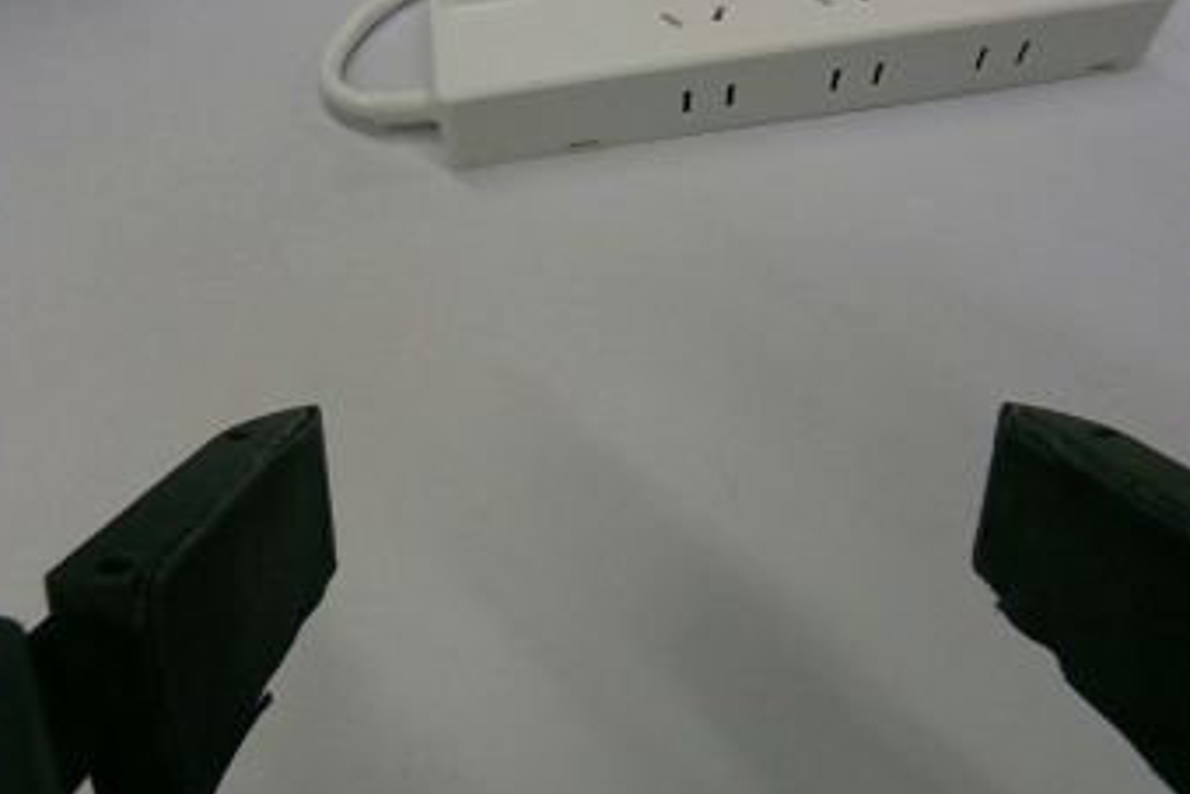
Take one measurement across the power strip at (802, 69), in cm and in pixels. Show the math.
Physical span ≈ 25.3 cm
Edge pixels: (320, 69), (1128, 69)
Span in pixels = 1128 - 320 = 808 px
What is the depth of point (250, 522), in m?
0.076
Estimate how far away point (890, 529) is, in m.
0.160
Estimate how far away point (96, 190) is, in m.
0.231
